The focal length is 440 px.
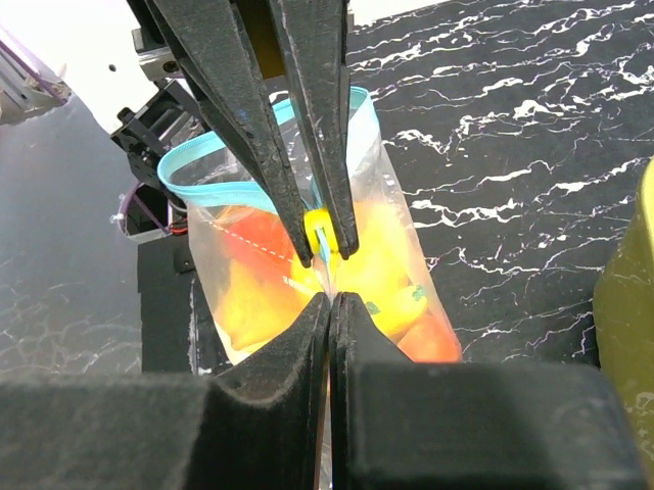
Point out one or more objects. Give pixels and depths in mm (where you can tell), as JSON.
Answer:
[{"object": "slider", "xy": [319, 226], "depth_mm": 132}, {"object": "teal zipper", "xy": [220, 191]}]

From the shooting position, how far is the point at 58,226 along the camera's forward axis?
1.842 ft

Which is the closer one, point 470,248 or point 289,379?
point 289,379

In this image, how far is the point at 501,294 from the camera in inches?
16.17

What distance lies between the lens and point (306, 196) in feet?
0.460

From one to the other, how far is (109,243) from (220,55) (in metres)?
0.473

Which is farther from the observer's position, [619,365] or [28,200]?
[28,200]

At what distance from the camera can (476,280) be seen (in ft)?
1.387

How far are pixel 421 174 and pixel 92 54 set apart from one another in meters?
0.334

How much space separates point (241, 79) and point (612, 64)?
0.602m

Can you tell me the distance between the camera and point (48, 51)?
364 mm

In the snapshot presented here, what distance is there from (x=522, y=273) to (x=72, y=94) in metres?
0.694

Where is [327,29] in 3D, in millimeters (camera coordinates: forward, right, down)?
(116, 0, -57)

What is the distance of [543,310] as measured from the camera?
39.5 centimetres

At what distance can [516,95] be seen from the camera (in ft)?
1.772

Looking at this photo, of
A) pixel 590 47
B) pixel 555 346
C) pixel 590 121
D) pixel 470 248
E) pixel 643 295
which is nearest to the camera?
pixel 643 295

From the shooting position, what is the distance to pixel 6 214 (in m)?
0.588

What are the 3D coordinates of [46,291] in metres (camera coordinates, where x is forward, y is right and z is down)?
(0.511, -0.311, 0.052)
